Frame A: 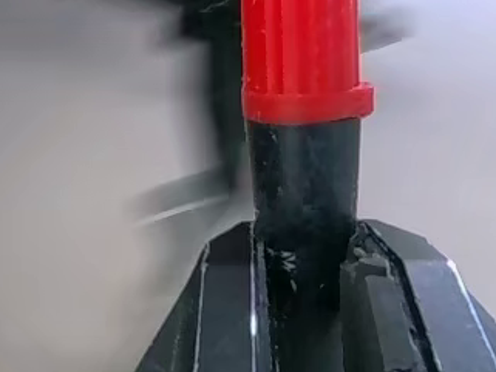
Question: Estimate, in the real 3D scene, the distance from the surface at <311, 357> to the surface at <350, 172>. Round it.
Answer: 0.03 m

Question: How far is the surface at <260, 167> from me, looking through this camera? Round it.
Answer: 0.09 m

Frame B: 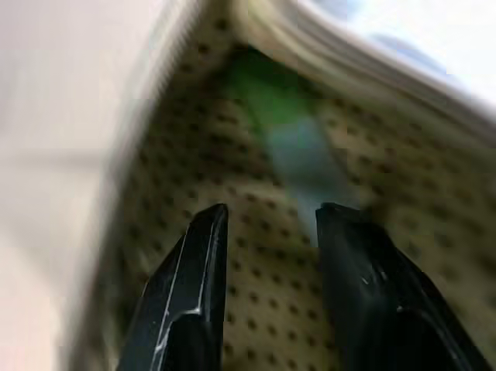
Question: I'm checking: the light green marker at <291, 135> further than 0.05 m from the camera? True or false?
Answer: True

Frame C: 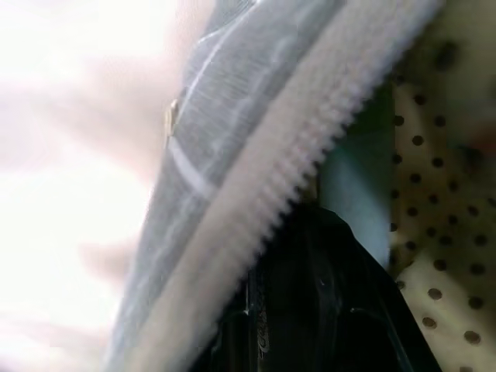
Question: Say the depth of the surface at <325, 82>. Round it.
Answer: 0.06 m

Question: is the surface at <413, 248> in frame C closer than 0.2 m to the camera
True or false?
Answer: True

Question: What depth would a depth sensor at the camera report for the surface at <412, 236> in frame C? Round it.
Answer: 0.09 m

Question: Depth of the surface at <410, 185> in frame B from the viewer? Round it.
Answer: 0.10 m

